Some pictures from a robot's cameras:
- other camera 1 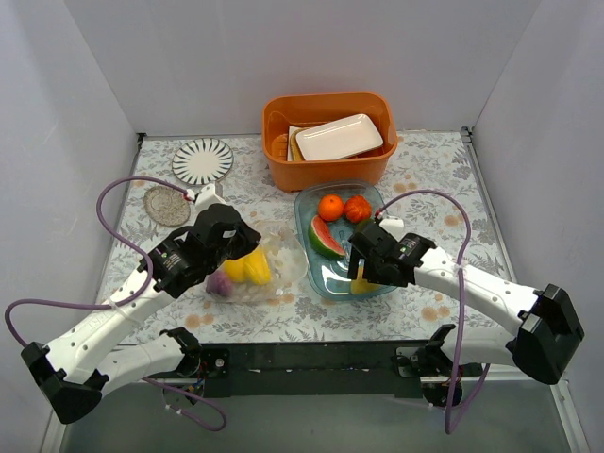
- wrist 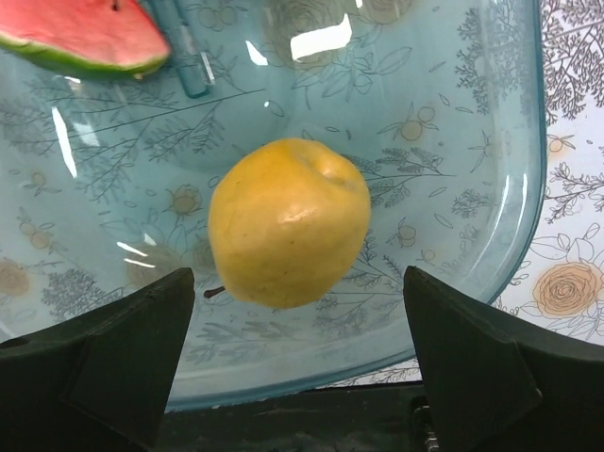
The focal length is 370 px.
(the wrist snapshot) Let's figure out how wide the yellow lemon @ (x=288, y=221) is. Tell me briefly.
Maybe 2.7 inches.
